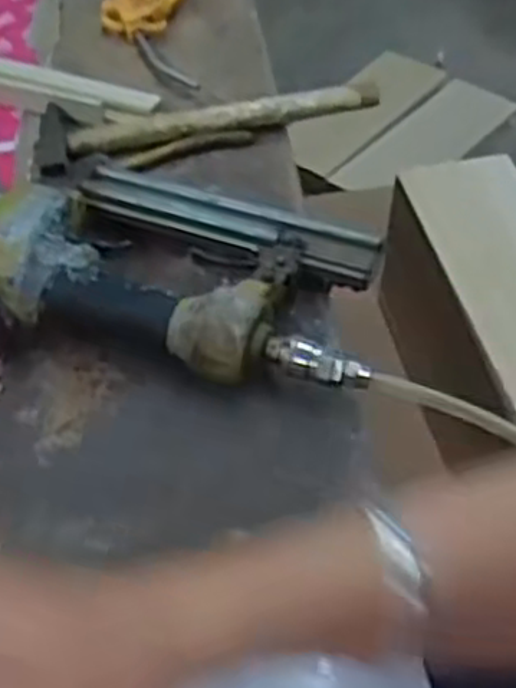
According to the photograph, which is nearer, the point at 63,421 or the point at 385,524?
the point at 385,524

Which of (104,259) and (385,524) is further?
(104,259)

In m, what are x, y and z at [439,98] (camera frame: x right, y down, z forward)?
(0.240, -0.327, 1.256)

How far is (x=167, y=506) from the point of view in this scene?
49.1 cm

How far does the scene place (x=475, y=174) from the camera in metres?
0.816

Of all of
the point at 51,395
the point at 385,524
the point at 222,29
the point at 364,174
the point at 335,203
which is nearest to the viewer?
the point at 385,524

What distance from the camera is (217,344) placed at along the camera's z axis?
0.506 m

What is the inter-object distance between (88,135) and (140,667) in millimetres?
449

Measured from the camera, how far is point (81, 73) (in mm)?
742

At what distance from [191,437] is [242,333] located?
0.063 metres

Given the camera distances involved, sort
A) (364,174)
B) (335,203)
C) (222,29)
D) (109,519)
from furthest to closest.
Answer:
(364,174) → (335,203) → (222,29) → (109,519)

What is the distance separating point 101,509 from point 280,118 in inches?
12.85

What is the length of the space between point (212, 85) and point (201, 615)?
515 mm

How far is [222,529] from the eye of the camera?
48.4 cm

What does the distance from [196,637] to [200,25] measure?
1.965ft

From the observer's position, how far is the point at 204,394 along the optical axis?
53.4 cm

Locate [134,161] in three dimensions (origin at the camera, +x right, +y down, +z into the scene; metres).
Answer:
(-0.088, -0.130, 0.664)

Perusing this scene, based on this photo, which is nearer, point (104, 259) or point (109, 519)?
point (109, 519)

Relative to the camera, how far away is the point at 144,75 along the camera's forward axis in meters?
0.741

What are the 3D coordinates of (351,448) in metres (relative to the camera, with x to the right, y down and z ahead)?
(0.049, 0.055, 0.507)

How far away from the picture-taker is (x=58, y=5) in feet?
2.671

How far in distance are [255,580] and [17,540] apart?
0.196 meters

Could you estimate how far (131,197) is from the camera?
0.602 meters
